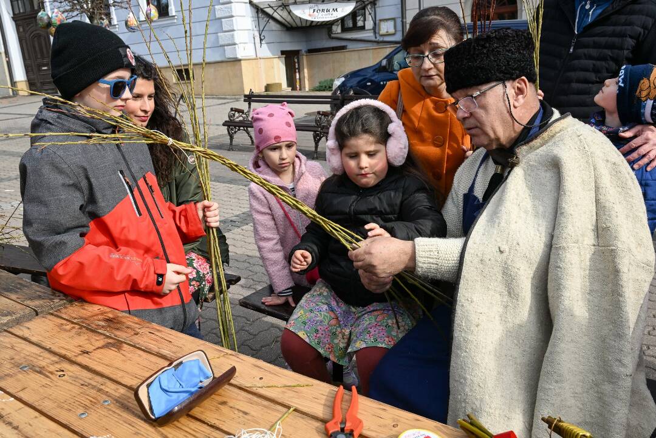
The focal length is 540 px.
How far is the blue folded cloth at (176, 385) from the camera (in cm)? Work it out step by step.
Edge pixels: (149, 409), (208, 366)
Actual span ≈ 19.1 cm
Span in pixels = sqrt((208 - 149)^2 + (409 - 366)^2) = 73 px
Depth = focal length * actual span / span in pixels = 540 * 19.1 / 73 = 141.3 cm
